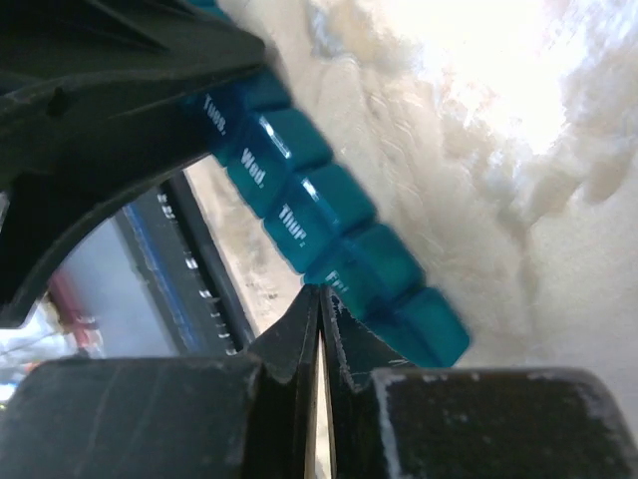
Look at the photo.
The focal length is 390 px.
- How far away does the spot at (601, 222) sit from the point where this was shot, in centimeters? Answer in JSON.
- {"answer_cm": 9.9}
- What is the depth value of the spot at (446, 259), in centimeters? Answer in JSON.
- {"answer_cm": 13.6}
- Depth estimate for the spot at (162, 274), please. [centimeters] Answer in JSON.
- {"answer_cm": 31.7}
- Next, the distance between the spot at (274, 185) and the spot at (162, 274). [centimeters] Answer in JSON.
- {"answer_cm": 20.8}
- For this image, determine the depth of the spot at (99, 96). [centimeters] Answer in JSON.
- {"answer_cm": 10.3}
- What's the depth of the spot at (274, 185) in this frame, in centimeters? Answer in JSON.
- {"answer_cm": 14.9}
